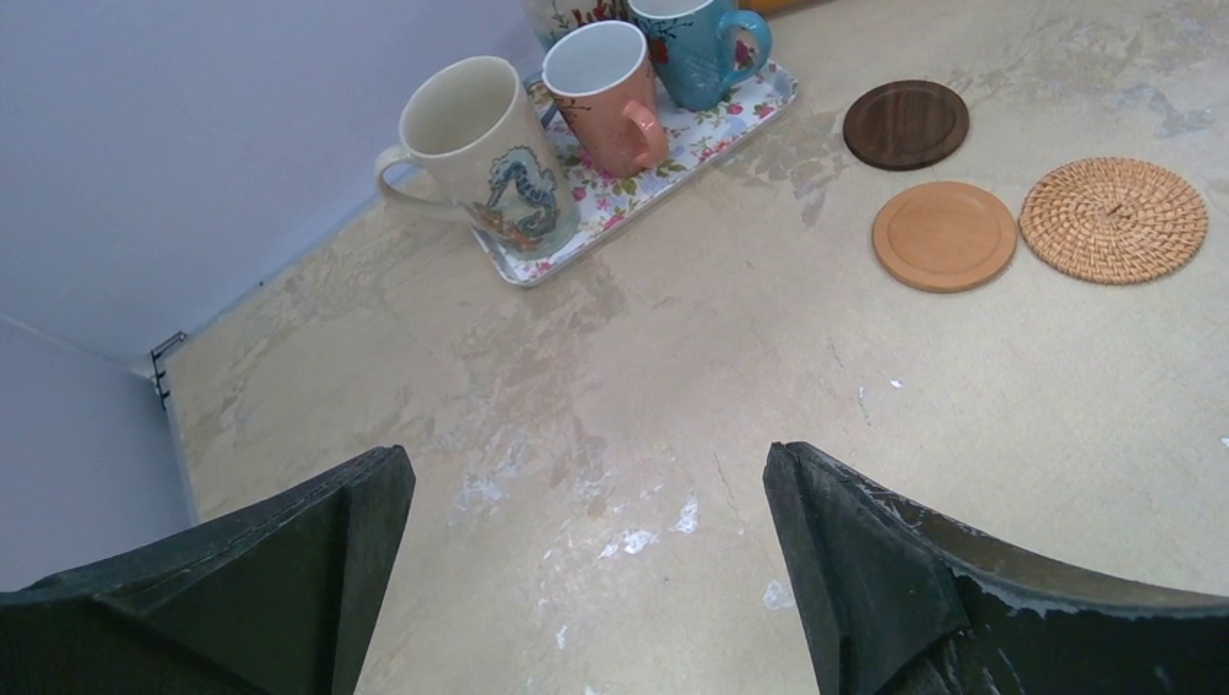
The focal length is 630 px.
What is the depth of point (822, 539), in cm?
11.6
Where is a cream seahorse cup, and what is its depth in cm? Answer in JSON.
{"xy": [476, 144], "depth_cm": 40.2}
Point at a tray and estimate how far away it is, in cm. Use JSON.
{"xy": [612, 199], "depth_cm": 53.1}
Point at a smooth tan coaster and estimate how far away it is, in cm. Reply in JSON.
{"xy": [945, 225], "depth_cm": 42.7}
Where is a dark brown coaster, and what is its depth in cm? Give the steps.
Location: (906, 119)
Endpoints: (844, 125), (968, 125)
Size in the image = 968 - 844 = 124 px
True size: about 8.9 cm
Distance from the camera = focal length * true size / size in the image = 630 * 8.9 / 124 = 45.2 cm
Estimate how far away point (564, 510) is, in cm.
42.0
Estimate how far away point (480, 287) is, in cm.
53.4
